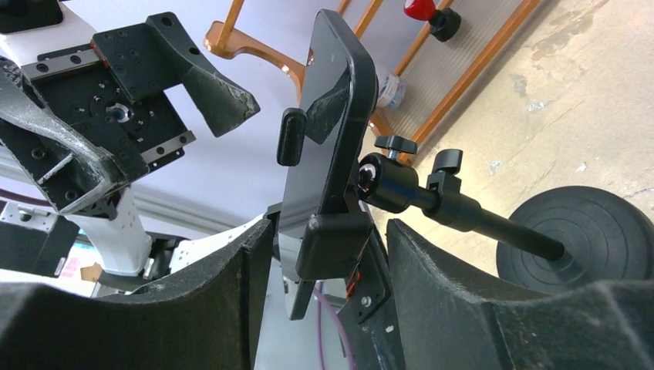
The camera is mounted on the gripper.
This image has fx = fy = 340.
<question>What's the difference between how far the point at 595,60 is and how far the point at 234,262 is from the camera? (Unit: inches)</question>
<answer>approximately 7.8 inches</answer>
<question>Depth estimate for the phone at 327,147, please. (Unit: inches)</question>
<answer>approximately 4.6 inches</answer>
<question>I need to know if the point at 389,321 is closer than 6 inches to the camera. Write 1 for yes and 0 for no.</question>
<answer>0</answer>
